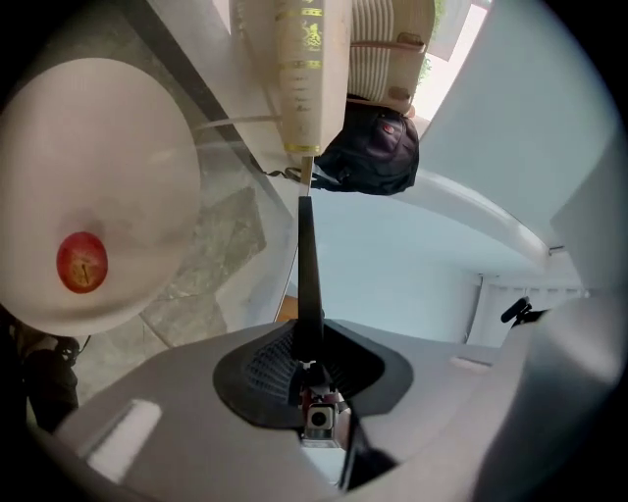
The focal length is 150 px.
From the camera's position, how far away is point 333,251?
1.59 metres

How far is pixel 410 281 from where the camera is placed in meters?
1.43

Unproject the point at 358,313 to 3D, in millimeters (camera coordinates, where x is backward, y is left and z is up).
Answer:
(-1469, -491, -679)

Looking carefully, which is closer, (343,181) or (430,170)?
(343,181)

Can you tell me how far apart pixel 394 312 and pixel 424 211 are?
124.3 centimetres

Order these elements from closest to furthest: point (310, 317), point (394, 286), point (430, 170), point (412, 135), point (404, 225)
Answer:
point (310, 317) < point (412, 135) < point (430, 170) < point (404, 225) < point (394, 286)

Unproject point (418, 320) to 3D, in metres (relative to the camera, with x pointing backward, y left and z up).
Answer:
(-1.361, -1.186, -0.790)

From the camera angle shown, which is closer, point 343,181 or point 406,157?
point 406,157

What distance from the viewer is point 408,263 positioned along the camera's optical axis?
146.2 centimetres

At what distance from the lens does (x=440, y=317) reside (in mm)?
1323

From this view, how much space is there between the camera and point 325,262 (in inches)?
62.51

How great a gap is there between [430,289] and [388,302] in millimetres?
534

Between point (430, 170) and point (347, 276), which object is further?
point (347, 276)

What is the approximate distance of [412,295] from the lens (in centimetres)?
140.9

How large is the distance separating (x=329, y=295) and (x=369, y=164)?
4.581 feet

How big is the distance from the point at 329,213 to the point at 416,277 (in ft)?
4.21

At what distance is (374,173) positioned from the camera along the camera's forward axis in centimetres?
34.9

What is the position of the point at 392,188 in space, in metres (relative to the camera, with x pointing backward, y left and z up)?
(-0.370, -0.226, 0.172)

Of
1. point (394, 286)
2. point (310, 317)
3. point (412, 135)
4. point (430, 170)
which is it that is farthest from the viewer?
point (394, 286)

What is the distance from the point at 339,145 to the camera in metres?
0.35

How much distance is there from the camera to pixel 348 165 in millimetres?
389

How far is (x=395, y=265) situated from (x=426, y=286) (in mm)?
453

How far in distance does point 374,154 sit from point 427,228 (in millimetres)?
666
